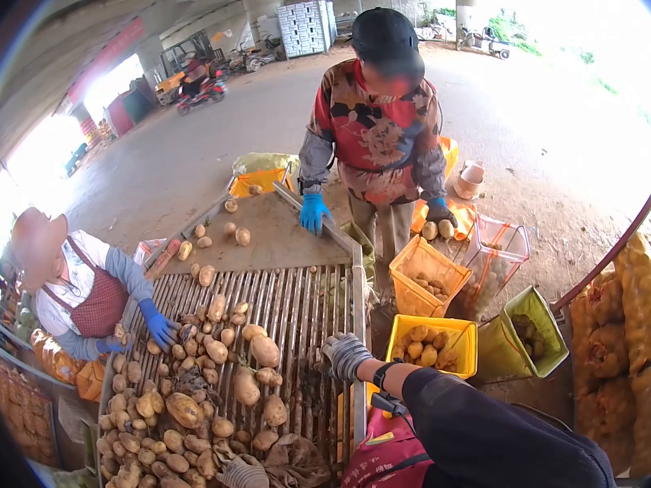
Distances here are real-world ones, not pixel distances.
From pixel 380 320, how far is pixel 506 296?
833 millimetres

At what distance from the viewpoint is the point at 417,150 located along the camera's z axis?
79.2 centimetres

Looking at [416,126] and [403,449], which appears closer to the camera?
[403,449]

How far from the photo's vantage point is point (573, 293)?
3.004 ft

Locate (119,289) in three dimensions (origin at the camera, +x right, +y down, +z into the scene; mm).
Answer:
(-820, 170, 721)

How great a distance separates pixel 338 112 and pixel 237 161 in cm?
198.8

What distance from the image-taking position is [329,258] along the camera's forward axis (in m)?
0.801

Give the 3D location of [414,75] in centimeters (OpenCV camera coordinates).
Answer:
(23.8, -47.9, 55.2)

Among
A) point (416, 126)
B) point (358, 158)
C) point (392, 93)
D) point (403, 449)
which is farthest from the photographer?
point (358, 158)

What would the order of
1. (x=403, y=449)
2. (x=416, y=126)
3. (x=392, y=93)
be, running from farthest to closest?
(x=416, y=126), (x=392, y=93), (x=403, y=449)

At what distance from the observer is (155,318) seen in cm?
67.8

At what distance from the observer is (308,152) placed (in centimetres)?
81.2

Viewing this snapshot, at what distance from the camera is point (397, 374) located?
1.237 ft

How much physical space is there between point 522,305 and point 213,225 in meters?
1.366

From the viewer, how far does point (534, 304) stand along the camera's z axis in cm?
71.5

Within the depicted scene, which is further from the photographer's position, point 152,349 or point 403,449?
point 152,349

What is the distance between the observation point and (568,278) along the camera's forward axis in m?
1.130

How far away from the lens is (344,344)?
536 millimetres

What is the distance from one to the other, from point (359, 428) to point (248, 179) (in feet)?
4.179

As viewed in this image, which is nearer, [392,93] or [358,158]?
[392,93]

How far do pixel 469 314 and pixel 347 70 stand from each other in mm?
1280

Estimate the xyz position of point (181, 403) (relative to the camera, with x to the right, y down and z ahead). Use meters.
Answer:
(-0.381, 0.404, 0.465)

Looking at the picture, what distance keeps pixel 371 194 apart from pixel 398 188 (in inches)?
4.00
